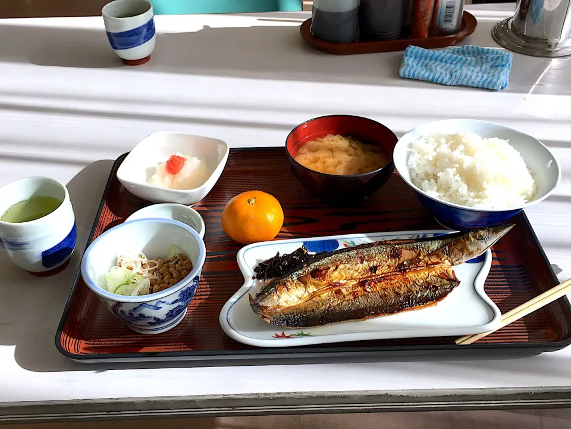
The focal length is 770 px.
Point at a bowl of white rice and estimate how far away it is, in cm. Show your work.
Location: (475, 170)
Opposite edges: (394, 161), (558, 181)
Size in the image = sqrt((558 - 394)^2 + (181 - 161)^2) = 165 px
Real size ≈ 17.0 cm
Distance from the camera = focal length * real size / size in the image = 770 * 17.0 / 165 = 79.3 cm
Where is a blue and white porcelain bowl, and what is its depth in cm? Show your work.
Location: (485, 130)
Opposite edges: (397, 170), (559, 173)
Size in the image = sqrt((559 - 397)^2 + (173 - 170)^2) = 162 px
Real size ≈ 16.9 cm
Distance from the camera = focal length * real size / size in the image = 770 * 16.9 / 162 = 80.3 cm
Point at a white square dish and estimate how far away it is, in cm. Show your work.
Location: (398, 325)
Opposite edges: (229, 301), (498, 308)
Size in the image = sqrt((498 - 229)^2 + (308 - 301)^2) = 269 px
Real size ≈ 24.5 cm
Distance from the camera = focal length * real size / size in the image = 770 * 24.5 / 269 = 70.1 cm
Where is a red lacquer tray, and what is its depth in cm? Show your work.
Location: (389, 44)
Opposite edges: (303, 39), (474, 30)
Size in the image = sqrt((474 - 303)^2 + (39 - 30)^2) = 171 px
Real size ≈ 24.4 cm
Distance from the camera = focal length * real size / size in the image = 770 * 24.4 / 171 = 109.9 cm
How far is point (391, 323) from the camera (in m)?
0.699
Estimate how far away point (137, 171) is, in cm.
84.7
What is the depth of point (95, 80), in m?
1.063
